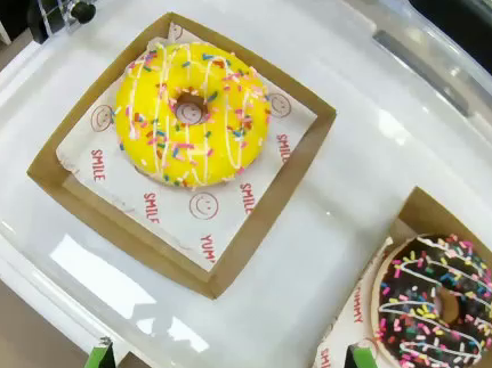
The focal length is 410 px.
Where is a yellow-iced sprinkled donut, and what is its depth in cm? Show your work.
Pixel: (193, 109)
Edges: (120, 86), (261, 143)
Apparent size = sqrt((261 - 120)^2 + (143 - 86)^2) = 152 px
Actual size: about 8.9 cm
Distance from the camera = focal length * actual size / apparent size = 410 * 8.9 / 152 = 24.0 cm
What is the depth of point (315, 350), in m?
0.24
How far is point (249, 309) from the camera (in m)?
0.24
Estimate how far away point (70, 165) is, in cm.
23.9
